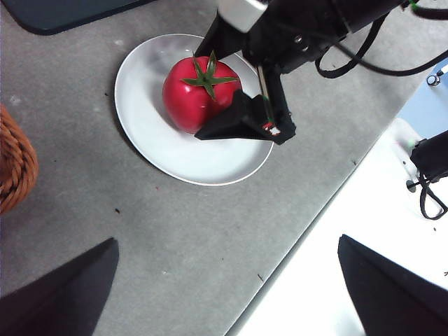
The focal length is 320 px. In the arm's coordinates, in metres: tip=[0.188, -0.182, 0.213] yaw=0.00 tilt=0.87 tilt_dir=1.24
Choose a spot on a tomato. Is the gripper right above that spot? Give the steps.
Tomato: pixel (192, 94)
Spot straight below the gripper: (154, 290)
Error right in the picture ≈ 0.009 m
Error up in the picture ≈ 0.167 m
Picture right, in the arm's axes = (cos(yaw), sin(yaw)) = (cos(0.00), sin(0.00)) = (1.000, 0.000)
Picture up, in the arm's axes = (-sin(yaw), cos(yaw)) = (0.000, 1.000)
Move = error right · picture right + error up · picture up = 0.009 · (1.000, 0.000) + 0.167 · (0.000, 1.000) = (0.009, 0.167) m
Target = tip + move = (0.188, -0.182) + (0.009, 0.167) = (0.197, -0.015) m
Length of the move = √(0.009² + 0.167²) = 0.167 m
Lined up (within 0.02 m)? 0.167 ≥ 0.02, so no
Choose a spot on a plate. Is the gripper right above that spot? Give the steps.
Plate: pixel (147, 133)
Spot straight below the gripper: (154, 290)
Error right in the picture ≈ -0.025 m
Error up in the picture ≈ 0.149 m
Picture right, in the arm's axes = (cos(yaw), sin(yaw)) = (cos(0.00), sin(0.00)) = (1.000, 0.000)
Picture up, in the arm's axes = (-sin(yaw), cos(yaw)) = (0.000, 1.000)
Move = error right · picture right + error up · picture up = -0.025 · (1.000, 0.000) + 0.149 · (0.000, 1.000) = (-0.025, 0.149) m
Target = tip + move = (0.188, -0.182) + (-0.025, 0.149) = (0.163, -0.033) m
Length of the move = √((-0.025)² + 0.149²) = 0.151 m
Lined up (within 0.02 m)? 0.151 ≥ 0.02, so no
